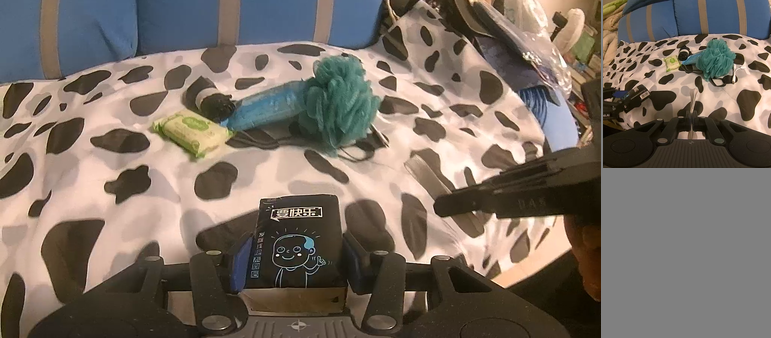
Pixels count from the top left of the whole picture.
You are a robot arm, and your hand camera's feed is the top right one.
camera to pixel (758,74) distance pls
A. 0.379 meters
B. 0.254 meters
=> B
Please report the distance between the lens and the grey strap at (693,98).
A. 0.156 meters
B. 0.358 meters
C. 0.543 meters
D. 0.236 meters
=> A
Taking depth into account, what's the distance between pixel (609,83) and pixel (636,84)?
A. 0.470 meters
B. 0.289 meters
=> B
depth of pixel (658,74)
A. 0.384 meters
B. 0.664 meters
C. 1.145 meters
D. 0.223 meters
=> A
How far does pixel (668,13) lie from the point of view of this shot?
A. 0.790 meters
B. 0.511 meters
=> B
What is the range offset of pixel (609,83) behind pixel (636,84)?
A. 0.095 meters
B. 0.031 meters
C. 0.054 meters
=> A
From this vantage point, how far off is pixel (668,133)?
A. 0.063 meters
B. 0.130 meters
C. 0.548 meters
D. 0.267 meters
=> A
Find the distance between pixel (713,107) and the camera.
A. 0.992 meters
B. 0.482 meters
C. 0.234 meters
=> C
